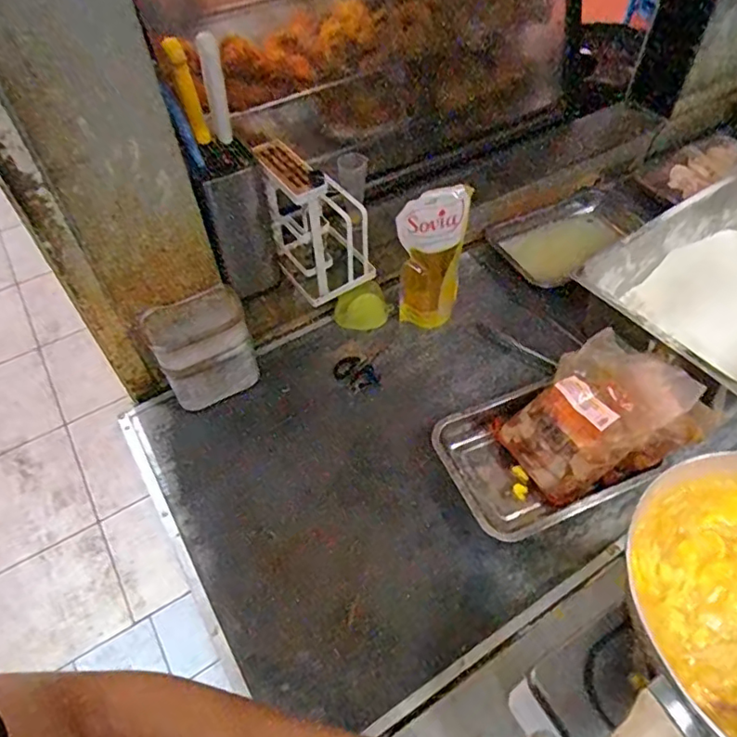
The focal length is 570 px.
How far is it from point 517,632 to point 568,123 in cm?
111.8

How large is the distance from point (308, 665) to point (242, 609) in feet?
0.363

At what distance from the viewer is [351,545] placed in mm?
785

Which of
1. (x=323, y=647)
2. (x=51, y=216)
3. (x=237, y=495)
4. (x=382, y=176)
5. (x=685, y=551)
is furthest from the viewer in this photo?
(x=382, y=176)

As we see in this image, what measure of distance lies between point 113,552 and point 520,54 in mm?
1602

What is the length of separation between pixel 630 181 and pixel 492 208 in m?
0.388

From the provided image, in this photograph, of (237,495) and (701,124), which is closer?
(237,495)

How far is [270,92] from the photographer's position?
1053mm

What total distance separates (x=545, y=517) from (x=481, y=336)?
1.107 feet

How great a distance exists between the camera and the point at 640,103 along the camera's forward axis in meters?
1.293

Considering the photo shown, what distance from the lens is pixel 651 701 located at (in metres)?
0.459

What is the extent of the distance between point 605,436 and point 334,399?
0.413 metres

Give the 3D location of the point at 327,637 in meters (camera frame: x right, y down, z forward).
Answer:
(-0.052, 0.336, 0.712)

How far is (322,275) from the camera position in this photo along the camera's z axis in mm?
900

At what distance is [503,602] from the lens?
731mm

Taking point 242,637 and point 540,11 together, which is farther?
point 540,11

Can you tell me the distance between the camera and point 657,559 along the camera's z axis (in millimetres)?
560

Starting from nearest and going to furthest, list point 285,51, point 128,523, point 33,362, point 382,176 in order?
point 285,51 < point 382,176 < point 128,523 < point 33,362

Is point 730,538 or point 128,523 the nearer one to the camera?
point 730,538

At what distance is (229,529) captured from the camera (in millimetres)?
796

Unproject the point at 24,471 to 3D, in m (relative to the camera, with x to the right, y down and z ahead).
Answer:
(-1.024, 0.305, 1.698)

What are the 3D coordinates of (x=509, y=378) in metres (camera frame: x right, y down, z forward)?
(0.234, 0.016, 0.949)

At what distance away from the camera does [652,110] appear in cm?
128.9
